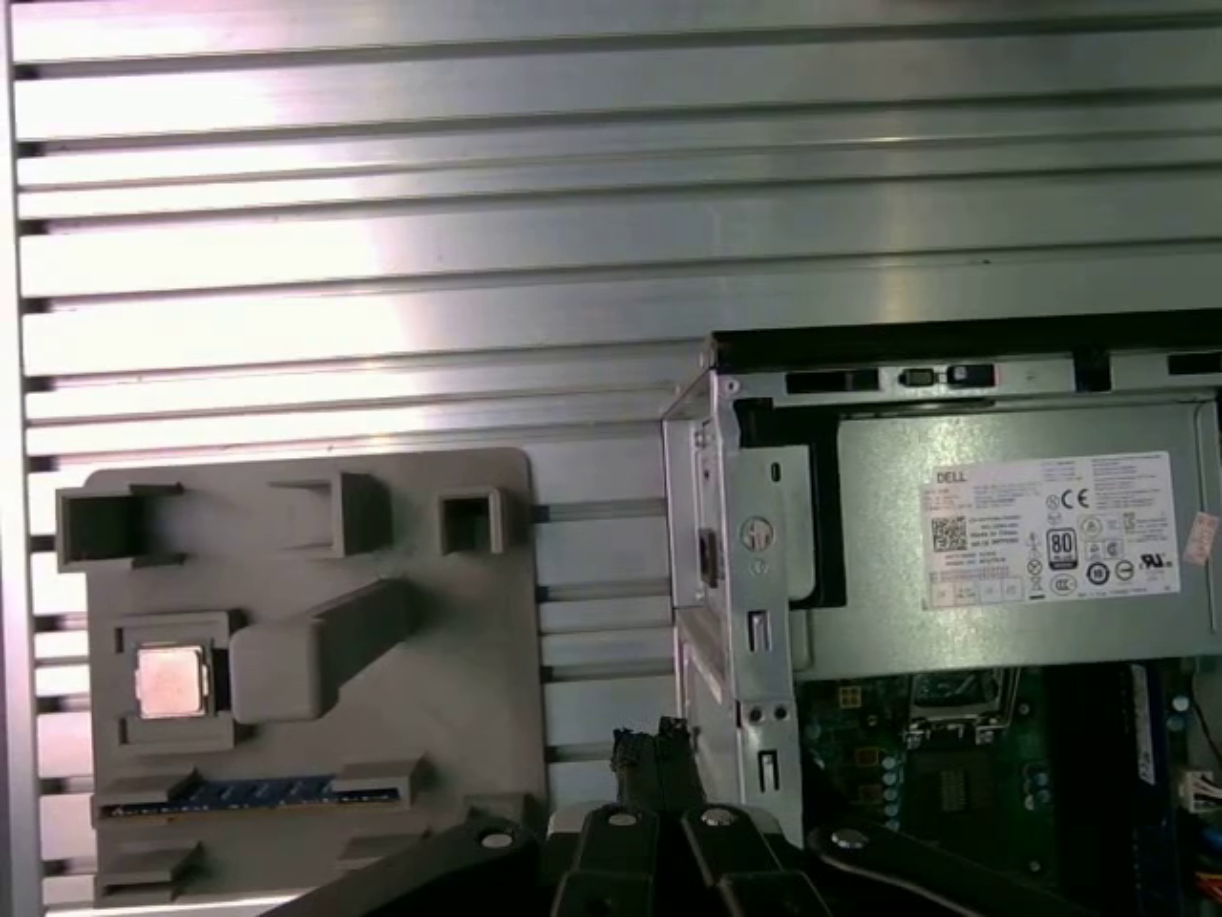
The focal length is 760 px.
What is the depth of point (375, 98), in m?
0.383
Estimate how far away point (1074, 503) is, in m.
0.223
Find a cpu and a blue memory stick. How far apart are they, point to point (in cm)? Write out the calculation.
Cpu: at (174, 681), depth ≈ 35.2 cm
Blue memory stick: at (258, 791), depth ≈ 35.0 cm
Difference in the image plane ≈ 6.5 cm
Depth difference = 35.2 − 35.0 = 0.2 cm
Straight-line distance = √(difference in the image plane² + depth difference²) = √(6.5² + 0.2²) = 6.5 cm
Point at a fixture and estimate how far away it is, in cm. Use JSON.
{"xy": [461, 726], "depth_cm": 36.8}
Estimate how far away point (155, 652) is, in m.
0.352
